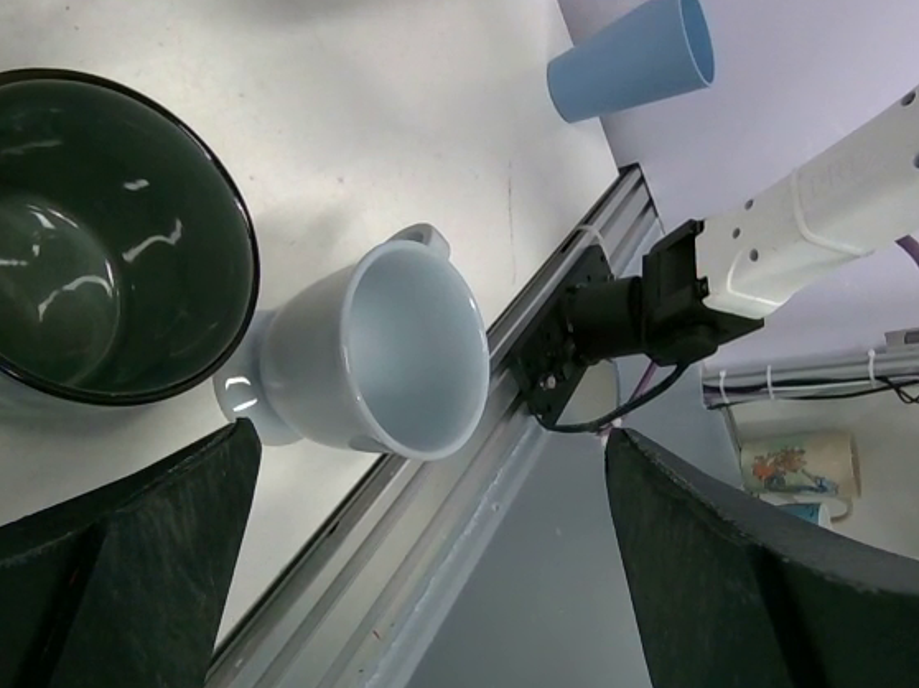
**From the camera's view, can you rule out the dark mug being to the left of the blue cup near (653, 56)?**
no

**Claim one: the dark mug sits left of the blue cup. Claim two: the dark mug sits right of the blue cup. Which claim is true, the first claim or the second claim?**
the first claim

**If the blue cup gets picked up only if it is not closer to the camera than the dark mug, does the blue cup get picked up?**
yes

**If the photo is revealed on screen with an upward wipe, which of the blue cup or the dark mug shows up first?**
the dark mug

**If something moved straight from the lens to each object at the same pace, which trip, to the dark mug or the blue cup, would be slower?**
the blue cup

